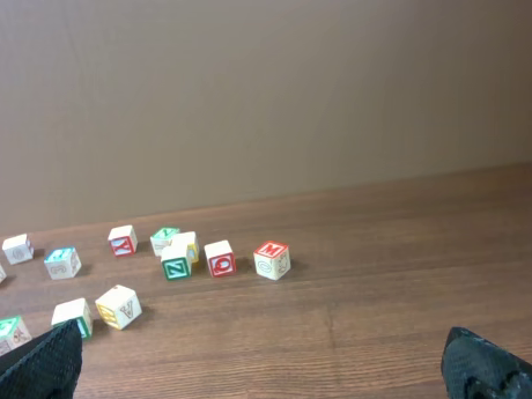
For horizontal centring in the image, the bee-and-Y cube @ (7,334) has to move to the right.
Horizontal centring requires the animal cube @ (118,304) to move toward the right.
